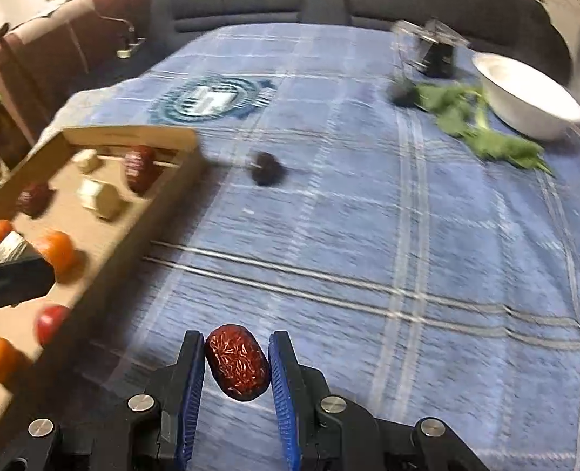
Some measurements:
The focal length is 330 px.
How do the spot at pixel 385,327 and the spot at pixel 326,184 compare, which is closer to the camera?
the spot at pixel 385,327
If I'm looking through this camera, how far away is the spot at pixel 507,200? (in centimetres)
23.1 cm
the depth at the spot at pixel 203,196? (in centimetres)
25.5 cm
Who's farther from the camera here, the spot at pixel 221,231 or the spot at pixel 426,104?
the spot at pixel 426,104
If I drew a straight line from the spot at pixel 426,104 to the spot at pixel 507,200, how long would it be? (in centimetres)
14.7 cm
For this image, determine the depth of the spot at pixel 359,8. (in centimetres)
97.7 cm
